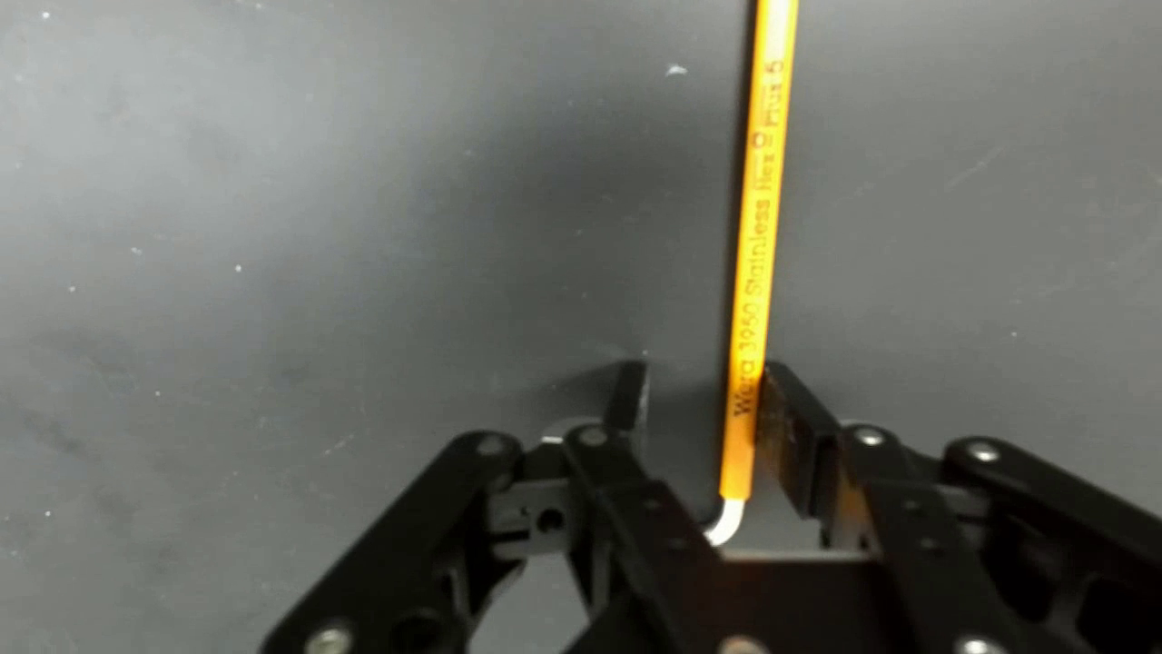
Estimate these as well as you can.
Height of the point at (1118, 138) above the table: 0 cm
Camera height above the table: 15 cm
